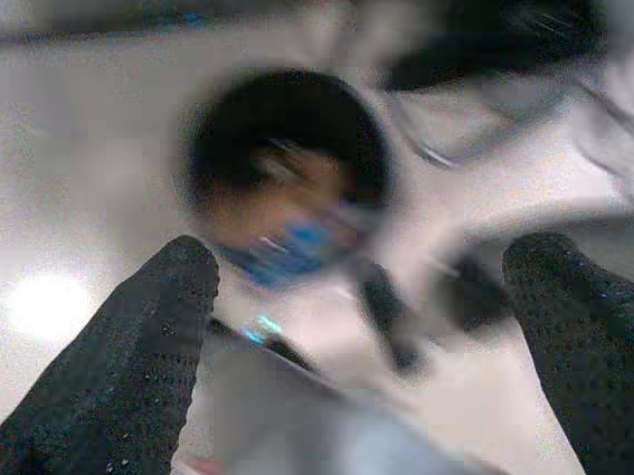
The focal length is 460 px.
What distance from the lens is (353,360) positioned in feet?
2.303

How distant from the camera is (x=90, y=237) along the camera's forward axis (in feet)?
2.220

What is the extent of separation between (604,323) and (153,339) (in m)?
0.071

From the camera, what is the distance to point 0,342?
0.636m

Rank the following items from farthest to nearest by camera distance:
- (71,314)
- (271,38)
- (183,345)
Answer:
1. (271,38)
2. (71,314)
3. (183,345)

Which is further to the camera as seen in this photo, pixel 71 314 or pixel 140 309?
pixel 71 314

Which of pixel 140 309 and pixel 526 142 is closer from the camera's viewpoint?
pixel 140 309

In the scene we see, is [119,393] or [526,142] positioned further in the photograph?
[526,142]

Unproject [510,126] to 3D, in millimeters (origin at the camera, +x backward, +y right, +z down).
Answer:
(-801, 346, -198)

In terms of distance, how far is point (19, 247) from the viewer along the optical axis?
2.167ft

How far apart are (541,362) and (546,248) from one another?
0.024 metres

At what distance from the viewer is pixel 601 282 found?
75 mm

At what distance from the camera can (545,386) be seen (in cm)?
9.1

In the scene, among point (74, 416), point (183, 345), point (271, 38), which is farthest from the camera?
point (271, 38)

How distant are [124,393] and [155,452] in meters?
0.015

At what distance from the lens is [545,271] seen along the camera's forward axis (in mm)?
88

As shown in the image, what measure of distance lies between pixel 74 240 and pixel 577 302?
71.6 cm

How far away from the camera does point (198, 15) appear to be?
82.1 centimetres

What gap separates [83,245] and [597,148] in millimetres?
918

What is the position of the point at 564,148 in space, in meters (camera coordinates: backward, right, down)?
(-0.847, 0.468, -0.170)

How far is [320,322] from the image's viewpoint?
0.708 metres

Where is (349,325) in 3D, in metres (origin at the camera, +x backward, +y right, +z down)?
(-0.713, 0.051, 0.137)
